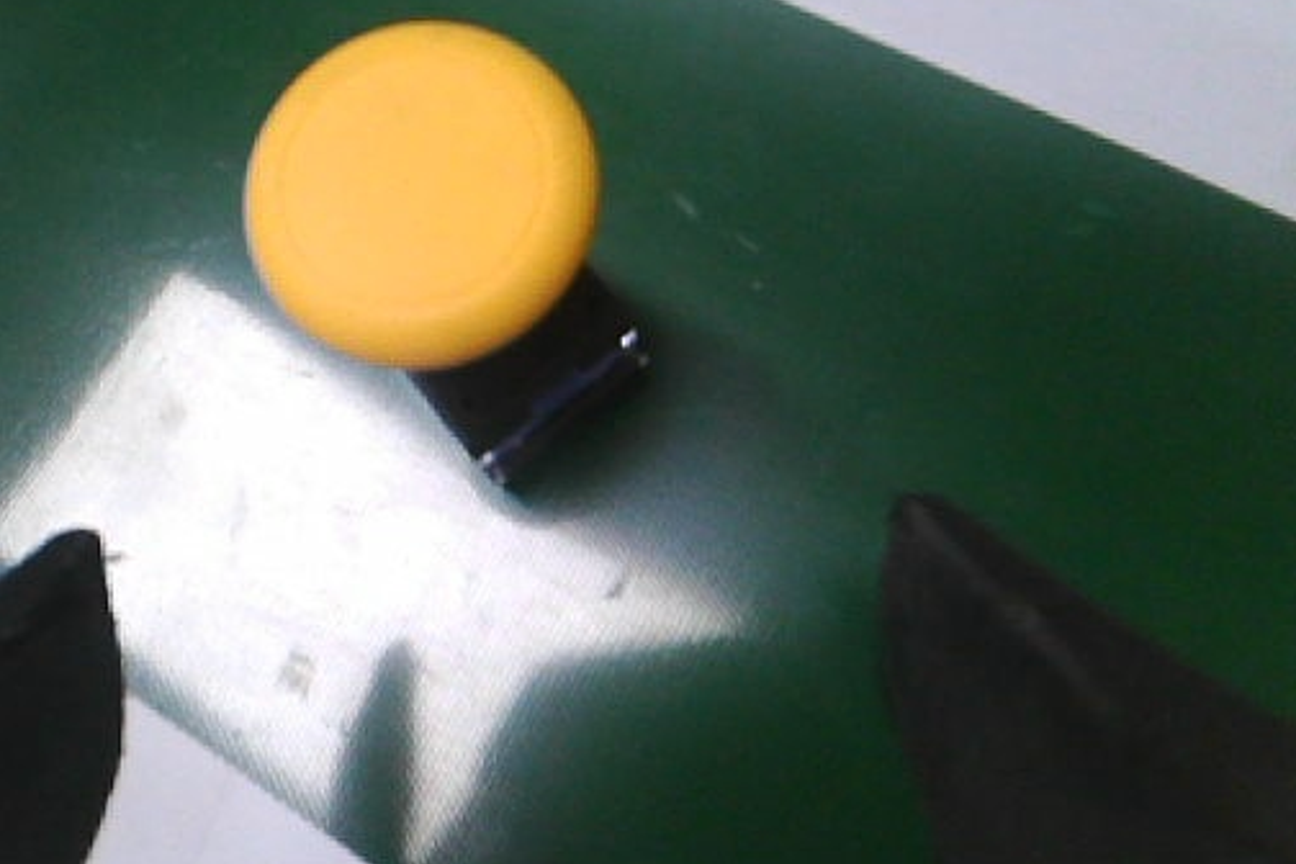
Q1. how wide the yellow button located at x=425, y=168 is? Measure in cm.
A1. 3.6

